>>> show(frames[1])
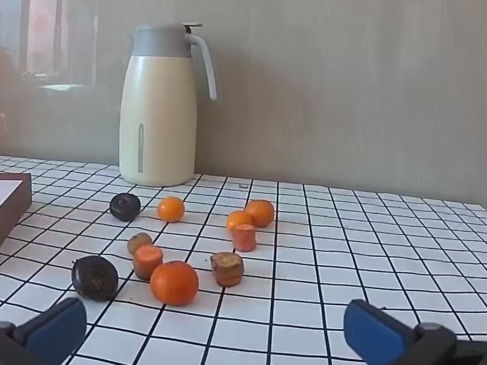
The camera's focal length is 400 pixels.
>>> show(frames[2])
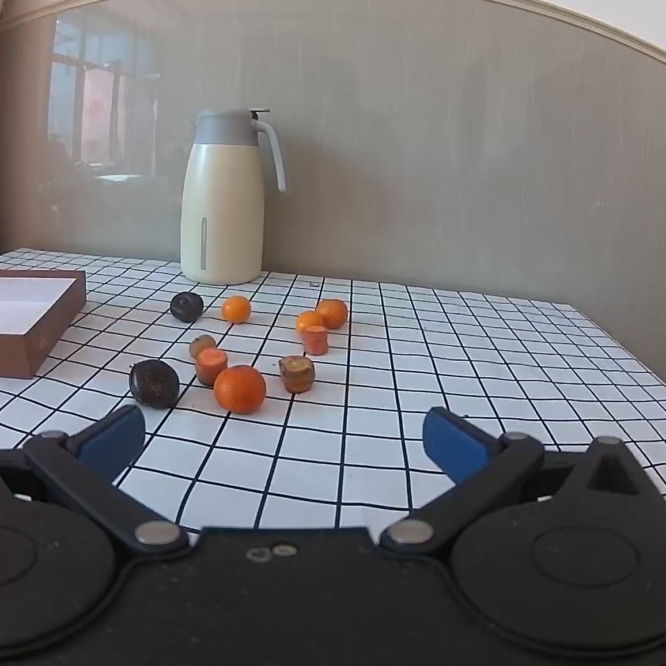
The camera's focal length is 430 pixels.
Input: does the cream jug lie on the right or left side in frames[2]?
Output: Left
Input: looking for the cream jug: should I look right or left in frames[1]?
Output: Left
